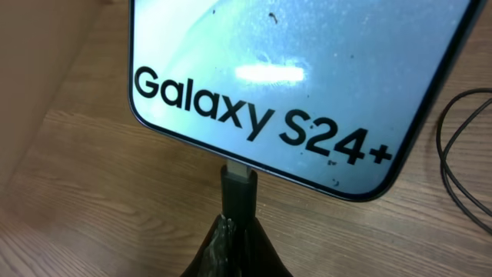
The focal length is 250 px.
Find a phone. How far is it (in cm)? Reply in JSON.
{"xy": [293, 84], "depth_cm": 5.3}
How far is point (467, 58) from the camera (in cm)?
35.2
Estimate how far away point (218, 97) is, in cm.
6.1
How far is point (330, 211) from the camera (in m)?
0.351
